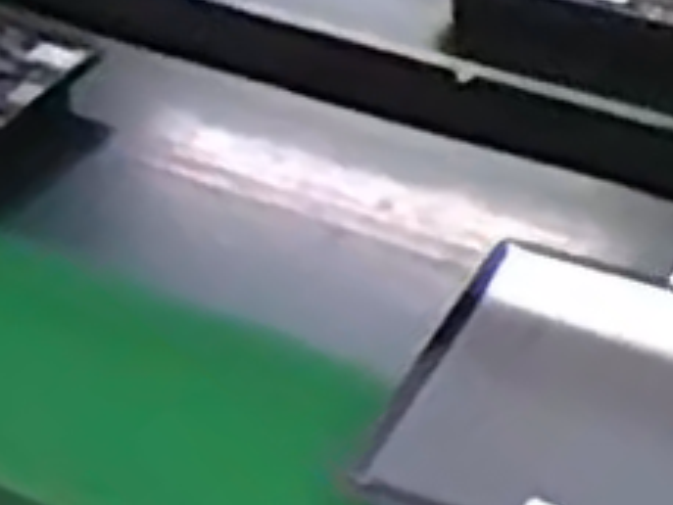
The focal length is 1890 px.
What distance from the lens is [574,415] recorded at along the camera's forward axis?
740 millimetres

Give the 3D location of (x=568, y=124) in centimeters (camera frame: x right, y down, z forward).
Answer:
(11.8, -6.5, 95.3)

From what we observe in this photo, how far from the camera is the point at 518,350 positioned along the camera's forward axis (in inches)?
30.22

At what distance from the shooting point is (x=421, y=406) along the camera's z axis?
29.07 inches

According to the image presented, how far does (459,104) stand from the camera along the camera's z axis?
0.976 m

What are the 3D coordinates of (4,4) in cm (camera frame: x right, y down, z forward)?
(-18.4, -13.7, 104.0)

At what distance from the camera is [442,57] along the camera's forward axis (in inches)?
38.98

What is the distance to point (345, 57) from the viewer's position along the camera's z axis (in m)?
1.018

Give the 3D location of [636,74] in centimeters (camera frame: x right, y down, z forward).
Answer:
(15.2, -9.0, 95.5)

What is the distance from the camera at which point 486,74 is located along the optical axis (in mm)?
981

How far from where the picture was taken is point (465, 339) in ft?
2.523

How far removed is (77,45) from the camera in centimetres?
101.6
